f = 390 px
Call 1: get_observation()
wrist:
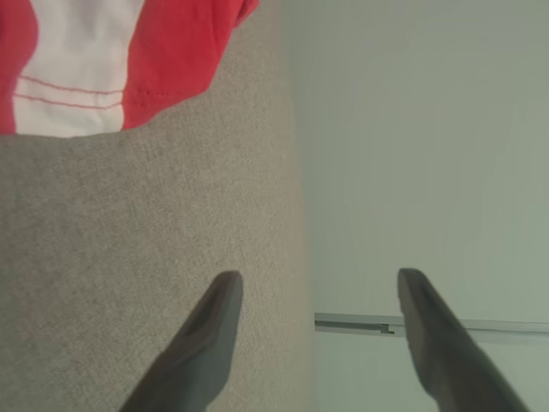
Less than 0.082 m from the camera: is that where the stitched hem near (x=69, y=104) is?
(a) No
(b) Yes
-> a
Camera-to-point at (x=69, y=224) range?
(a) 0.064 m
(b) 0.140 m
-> b
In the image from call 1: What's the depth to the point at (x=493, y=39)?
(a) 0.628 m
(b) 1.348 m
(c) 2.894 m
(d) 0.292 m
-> a
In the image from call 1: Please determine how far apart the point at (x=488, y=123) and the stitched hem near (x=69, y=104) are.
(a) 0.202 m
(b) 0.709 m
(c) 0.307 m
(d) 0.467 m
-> b
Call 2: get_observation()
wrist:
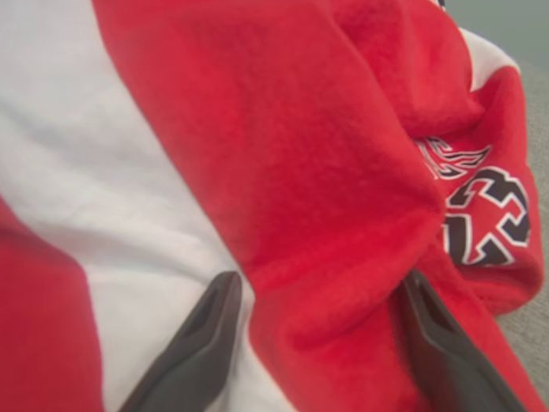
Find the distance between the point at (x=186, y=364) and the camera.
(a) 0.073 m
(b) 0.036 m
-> a
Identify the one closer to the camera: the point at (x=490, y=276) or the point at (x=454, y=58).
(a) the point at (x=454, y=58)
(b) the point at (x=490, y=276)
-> b
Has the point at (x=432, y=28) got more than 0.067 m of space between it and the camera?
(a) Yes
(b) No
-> a
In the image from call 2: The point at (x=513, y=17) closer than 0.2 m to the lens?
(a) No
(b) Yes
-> a
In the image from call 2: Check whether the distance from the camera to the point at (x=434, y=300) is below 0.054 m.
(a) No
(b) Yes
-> a
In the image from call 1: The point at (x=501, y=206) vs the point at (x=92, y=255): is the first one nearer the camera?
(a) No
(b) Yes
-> a
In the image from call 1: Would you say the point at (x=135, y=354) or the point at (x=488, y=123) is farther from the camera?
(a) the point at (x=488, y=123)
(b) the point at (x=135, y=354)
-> a
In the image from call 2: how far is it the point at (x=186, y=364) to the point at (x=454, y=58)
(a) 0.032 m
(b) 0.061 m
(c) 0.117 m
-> c
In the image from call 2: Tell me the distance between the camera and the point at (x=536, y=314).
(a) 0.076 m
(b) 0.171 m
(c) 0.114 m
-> c
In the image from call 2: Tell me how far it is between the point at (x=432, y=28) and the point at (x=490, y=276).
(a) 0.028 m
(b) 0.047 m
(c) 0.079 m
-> c
